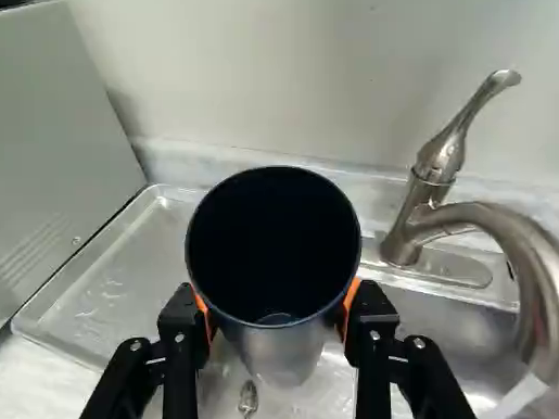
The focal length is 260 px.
Locate a spoon and estimate the distance from the camera (centimeters). Don't guess: give "absent" if it isn't shown. Answer: (245,418), 41.1 cm
Locate a faucet with one point. Don't guess: give "absent" if it isn't shown. Answer: (525,257)
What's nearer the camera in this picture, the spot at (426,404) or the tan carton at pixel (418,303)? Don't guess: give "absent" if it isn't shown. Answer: absent
What's the straight distance from the spot at (329,122) over to the spot at (495,259) (centimeters)? Answer: 33.2
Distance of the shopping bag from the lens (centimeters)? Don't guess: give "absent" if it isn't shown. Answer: absent
How far does the camera sit from the silver tray at pixel (79,306) (centimeters)? Don't guess: give "absent" if it isn't shown. Answer: 35.5
